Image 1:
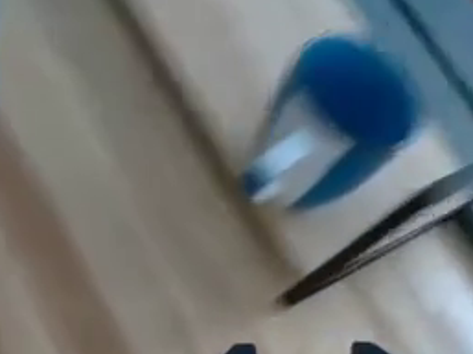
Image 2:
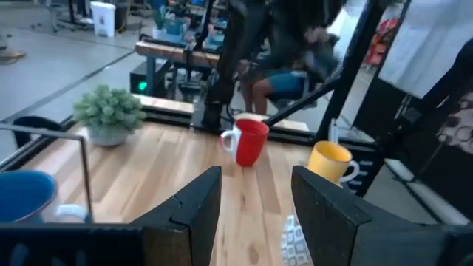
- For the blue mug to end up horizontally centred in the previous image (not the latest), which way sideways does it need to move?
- left
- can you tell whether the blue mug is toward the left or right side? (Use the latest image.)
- left
